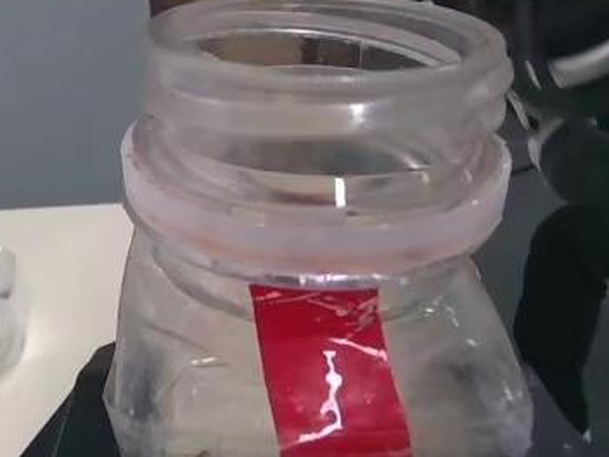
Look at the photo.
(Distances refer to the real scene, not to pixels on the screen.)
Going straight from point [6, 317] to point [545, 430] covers 0.368 m.
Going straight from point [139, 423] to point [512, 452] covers 0.035 m.
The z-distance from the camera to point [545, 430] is 0.072 m.
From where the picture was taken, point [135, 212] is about 0.067 m away.
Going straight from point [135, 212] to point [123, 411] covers 0.020 m.
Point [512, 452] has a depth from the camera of 0.064 m.
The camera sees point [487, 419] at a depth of 0.063 m.
